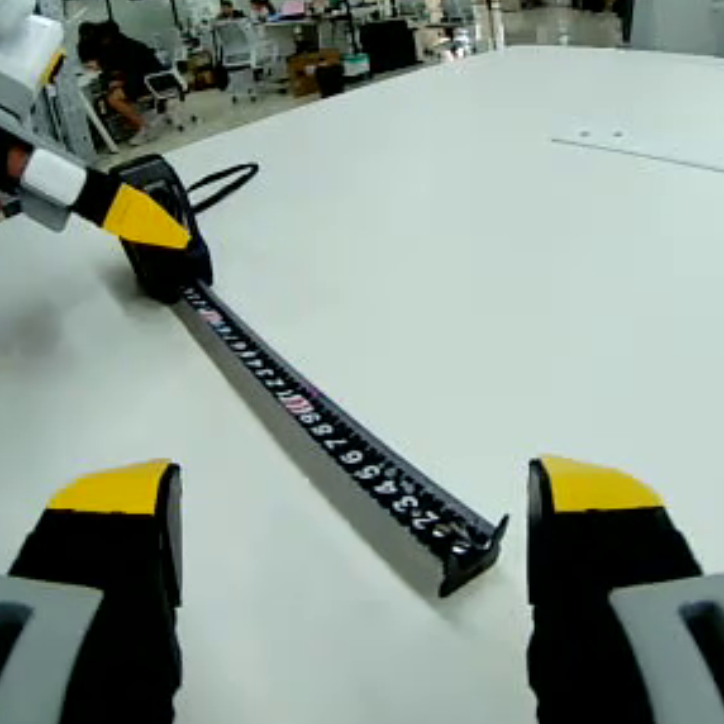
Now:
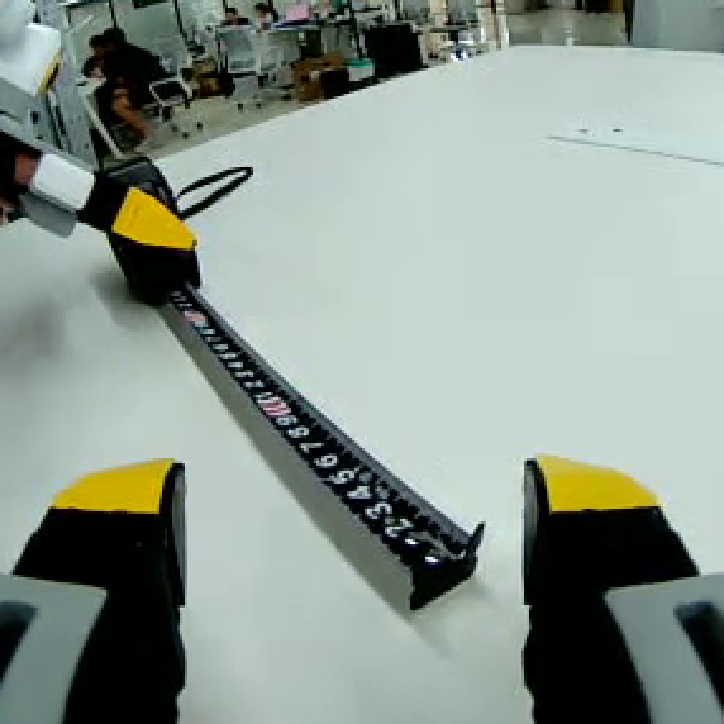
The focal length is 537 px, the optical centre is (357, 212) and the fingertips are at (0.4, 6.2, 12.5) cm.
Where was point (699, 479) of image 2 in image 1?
[699, 478]
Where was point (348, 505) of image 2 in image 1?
[375, 498]
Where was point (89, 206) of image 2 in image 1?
[80, 202]
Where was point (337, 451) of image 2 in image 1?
[362, 448]
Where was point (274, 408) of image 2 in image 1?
[297, 406]
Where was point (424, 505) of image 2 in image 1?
[449, 498]
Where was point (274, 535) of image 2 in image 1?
[282, 532]
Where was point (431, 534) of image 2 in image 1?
[457, 526]
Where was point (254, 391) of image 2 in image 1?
[275, 389]
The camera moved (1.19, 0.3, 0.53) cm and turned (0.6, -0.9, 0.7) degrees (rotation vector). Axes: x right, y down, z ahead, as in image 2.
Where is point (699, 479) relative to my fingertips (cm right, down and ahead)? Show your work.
In image 1: (699, 478)
Lens distortion: too large to triangulate
Depth ≈ 13.3 cm
Right of the camera ≈ 11.2 cm
Down from the camera ≈ 8.7 cm
From the fingertips = (right, down, depth) - fingertips = (11.2, 8.7, 13.3) - (0.4, 6.2, 12.5) = (10.8, 2.5, 0.8) cm
If I closed now, would that point be between the fingertips? no
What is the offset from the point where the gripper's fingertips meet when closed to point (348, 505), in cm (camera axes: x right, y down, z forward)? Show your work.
In image 1: (375, 498)
Lens distortion: too large to triangulate
Depth ≈ 14.4 cm
Right of the camera ≈ -0.3 cm
Down from the camera ≈ 8.8 cm
From the fingertips = (right, down, depth) - fingertips = (-0.3, 8.8, 14.4) - (0.4, 6.2, 12.5) = (-0.7, 2.6, 1.9) cm
If I closed now, would that point be between the fingertips? no
